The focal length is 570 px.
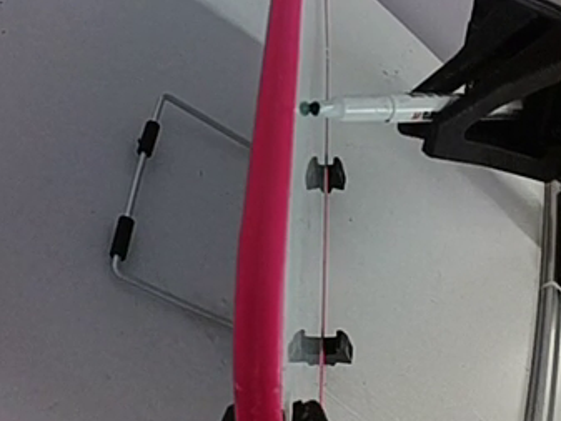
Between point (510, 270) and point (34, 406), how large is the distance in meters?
0.506

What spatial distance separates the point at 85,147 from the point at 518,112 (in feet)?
0.898

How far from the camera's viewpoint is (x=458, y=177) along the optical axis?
0.634 metres

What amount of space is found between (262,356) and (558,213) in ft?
2.483

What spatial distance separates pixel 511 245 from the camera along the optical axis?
62.8 centimetres

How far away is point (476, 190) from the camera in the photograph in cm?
64.2

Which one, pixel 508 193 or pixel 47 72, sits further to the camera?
pixel 508 193

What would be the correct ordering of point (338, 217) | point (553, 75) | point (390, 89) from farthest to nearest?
1. point (390, 89)
2. point (338, 217)
3. point (553, 75)

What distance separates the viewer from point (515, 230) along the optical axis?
65.0 centimetres

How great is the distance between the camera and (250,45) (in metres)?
0.532

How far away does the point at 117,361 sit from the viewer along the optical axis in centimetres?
30.9

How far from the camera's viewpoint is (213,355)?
34.7 centimetres

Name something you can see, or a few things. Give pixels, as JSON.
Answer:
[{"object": "bent wire stand", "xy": [122, 237]}]

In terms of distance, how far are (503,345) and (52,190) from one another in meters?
0.432

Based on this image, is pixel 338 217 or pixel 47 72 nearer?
pixel 47 72

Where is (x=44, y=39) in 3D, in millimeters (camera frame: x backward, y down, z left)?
(-387, -125, 179)

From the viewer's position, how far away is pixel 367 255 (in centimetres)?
47.6

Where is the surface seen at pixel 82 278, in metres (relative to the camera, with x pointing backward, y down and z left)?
(-0.321, 0.042, 0.116)
